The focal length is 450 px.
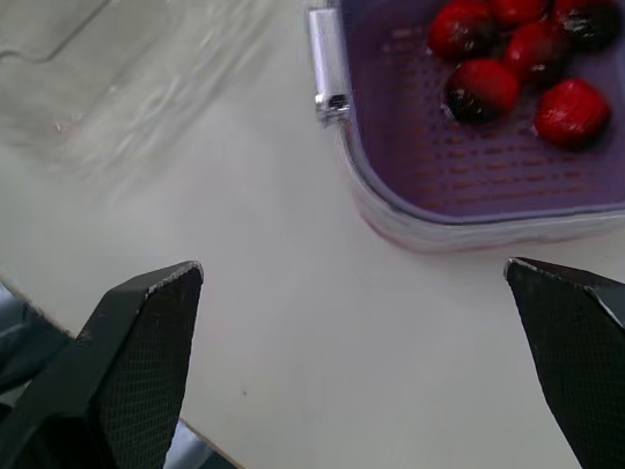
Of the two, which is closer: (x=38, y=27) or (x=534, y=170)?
(x=534, y=170)

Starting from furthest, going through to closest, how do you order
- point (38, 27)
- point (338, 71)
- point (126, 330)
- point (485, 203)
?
1. point (38, 27)
2. point (485, 203)
3. point (338, 71)
4. point (126, 330)

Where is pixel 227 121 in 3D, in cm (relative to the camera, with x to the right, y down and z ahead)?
(-4.7, -6.3, 25.1)

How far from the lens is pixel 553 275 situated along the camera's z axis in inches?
3.34

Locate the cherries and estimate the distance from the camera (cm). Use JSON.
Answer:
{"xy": [520, 53], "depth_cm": 21.5}

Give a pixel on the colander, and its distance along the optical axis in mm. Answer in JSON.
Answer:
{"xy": [489, 173], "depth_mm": 217}

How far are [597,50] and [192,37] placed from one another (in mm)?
214

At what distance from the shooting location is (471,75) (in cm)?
21.3

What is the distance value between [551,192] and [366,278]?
97mm

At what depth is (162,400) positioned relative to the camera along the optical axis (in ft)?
0.248

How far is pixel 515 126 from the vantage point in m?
0.220

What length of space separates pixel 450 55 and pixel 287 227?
11.9 cm

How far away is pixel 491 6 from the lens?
8.84 inches

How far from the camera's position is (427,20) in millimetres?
233

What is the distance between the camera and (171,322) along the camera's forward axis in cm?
8.1

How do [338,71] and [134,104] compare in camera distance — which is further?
[134,104]

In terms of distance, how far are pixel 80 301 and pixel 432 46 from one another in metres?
0.223

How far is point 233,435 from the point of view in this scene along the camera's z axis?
0.215 m

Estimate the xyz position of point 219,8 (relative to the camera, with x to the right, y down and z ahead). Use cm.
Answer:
(-5.5, -13.3, 26.6)
